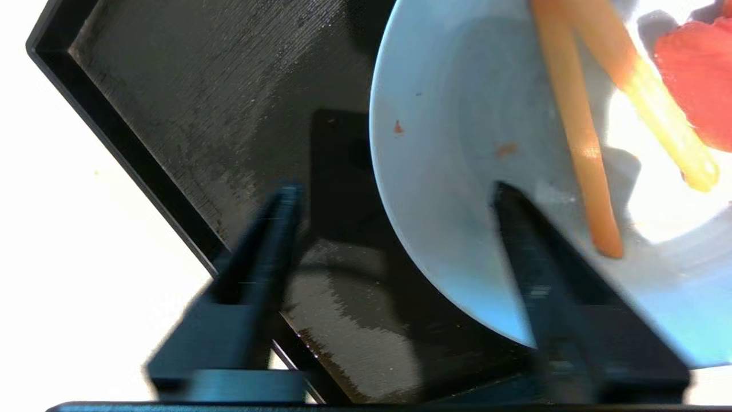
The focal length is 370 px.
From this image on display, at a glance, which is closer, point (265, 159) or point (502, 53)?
point (502, 53)

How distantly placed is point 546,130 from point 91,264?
268 mm

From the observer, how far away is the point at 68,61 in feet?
0.57

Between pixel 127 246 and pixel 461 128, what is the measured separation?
0.672 feet

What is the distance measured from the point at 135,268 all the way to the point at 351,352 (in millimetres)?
142

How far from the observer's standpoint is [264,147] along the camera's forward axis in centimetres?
16.9

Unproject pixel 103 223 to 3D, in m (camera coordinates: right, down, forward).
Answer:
(-0.156, 0.008, 0.221)

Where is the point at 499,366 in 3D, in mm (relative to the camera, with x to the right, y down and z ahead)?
(61, 71, 169)

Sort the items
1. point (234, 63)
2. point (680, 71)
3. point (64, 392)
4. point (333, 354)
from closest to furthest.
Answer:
point (680, 71)
point (234, 63)
point (333, 354)
point (64, 392)

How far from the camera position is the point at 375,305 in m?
0.18

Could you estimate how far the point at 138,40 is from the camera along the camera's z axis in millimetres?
165

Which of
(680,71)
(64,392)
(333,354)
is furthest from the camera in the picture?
(64,392)

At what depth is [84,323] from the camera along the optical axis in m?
0.26

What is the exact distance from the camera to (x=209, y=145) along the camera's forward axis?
17.6 cm

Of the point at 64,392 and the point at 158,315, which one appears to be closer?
the point at 158,315

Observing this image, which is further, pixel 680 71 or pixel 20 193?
pixel 20 193

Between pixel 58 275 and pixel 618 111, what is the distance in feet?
1.07

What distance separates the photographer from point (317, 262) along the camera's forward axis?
0.595 feet

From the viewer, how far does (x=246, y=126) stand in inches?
6.58

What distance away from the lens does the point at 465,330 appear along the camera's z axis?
0.553 feet

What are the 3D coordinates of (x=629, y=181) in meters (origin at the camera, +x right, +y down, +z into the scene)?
(0.088, -0.010, 0.124)

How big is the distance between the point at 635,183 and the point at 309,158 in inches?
4.81

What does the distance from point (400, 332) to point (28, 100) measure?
23.4cm
